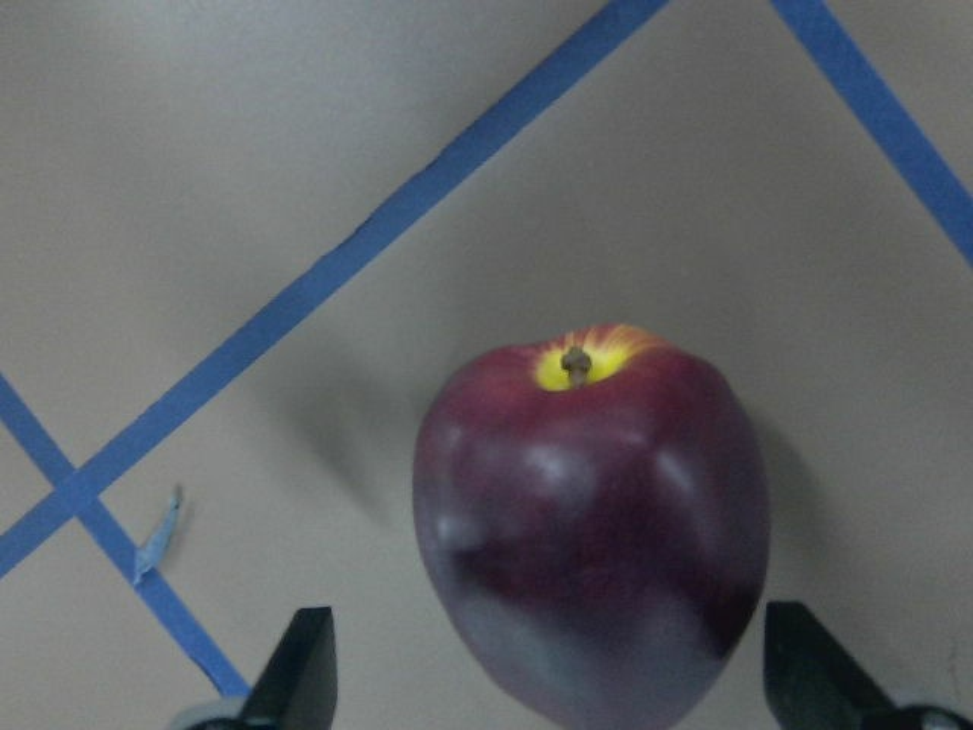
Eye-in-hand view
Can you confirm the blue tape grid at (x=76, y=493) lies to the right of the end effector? No.
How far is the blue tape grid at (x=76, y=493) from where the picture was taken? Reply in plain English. Somewhere near 8.2 inches.
